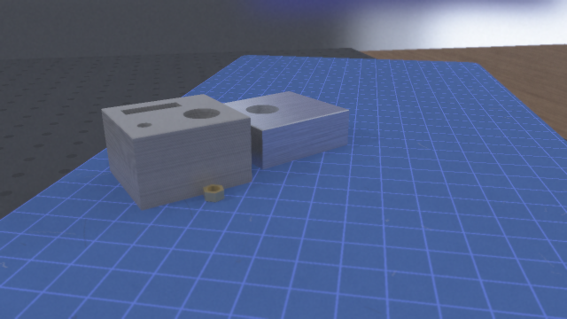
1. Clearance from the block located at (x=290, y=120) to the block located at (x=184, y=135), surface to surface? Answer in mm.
10
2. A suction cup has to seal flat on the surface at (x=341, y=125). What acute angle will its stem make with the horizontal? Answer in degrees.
0
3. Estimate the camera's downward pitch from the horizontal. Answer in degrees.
22
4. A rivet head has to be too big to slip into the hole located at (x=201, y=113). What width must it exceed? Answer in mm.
19
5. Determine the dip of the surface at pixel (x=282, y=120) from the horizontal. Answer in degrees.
1
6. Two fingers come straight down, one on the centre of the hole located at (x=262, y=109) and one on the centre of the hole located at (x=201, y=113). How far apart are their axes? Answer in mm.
60
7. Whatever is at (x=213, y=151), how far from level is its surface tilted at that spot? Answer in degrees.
90
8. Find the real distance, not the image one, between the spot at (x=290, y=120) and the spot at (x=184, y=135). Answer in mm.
75
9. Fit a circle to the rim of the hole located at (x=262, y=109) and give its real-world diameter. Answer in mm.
21
